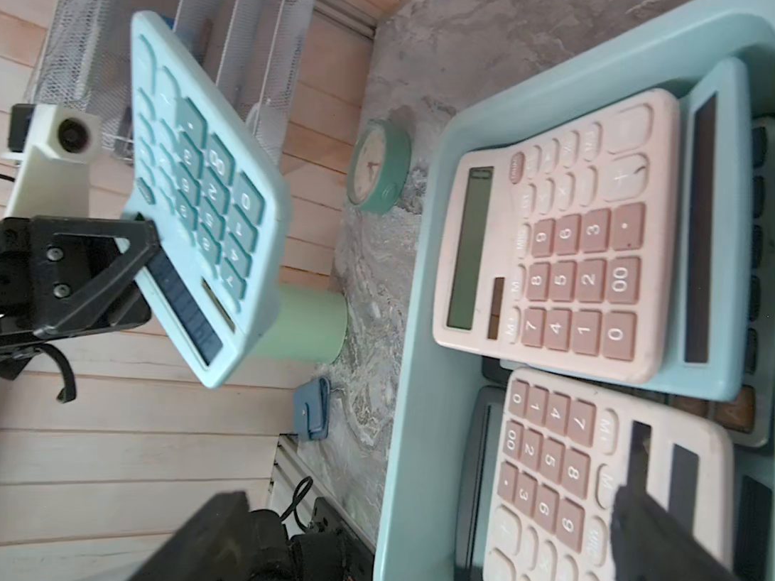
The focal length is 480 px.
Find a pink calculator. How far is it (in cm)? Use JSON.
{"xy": [562, 207], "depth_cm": 24.3}
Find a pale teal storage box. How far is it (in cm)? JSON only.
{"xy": [761, 21], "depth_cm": 16.2}
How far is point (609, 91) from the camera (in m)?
0.234
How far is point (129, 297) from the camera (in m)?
0.303
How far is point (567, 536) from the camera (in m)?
0.220
